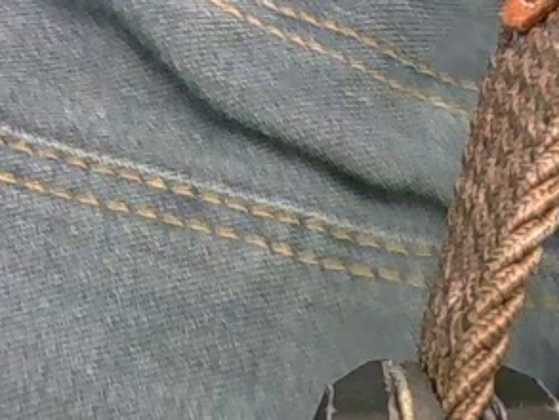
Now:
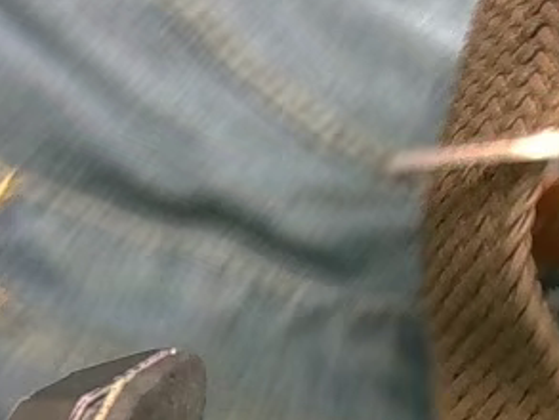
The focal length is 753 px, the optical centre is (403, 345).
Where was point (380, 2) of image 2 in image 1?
out of view
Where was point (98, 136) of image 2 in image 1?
out of view
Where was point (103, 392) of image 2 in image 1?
on the gripper
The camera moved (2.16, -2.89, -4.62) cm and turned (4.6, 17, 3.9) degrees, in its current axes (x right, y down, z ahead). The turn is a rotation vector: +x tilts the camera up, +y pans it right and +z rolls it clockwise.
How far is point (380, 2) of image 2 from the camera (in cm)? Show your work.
In image 1: out of view, so can't triangulate
Estimated depth: about 27.3 cm
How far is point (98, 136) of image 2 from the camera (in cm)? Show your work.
In image 1: out of view, so can't triangulate
Estimated depth: about 20.1 cm
